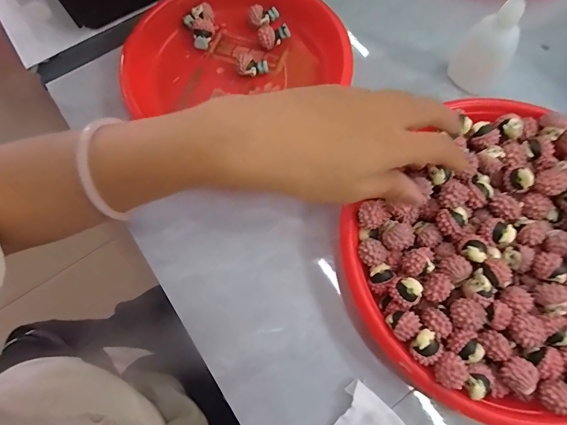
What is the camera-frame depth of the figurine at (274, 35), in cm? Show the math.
Edge pixels: (257, 36), (290, 36)
Physical size across the view ≈ 3.2 cm
Apparent size = 290 - 257 = 33 px
Focal length ≈ 350 px
Depth = focal length × physical size / apparent size = 350 × 3.2 / 33 = 33.9 cm
